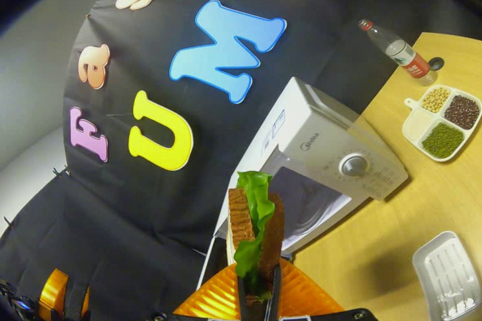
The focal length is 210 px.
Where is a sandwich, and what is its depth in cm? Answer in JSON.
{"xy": [258, 210], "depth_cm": 13.7}
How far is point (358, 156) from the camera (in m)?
0.28
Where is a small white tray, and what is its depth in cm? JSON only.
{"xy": [416, 133], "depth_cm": 30.7}
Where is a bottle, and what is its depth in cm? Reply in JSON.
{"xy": [393, 46], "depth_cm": 26.6}
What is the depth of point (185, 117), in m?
0.66
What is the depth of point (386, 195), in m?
0.33
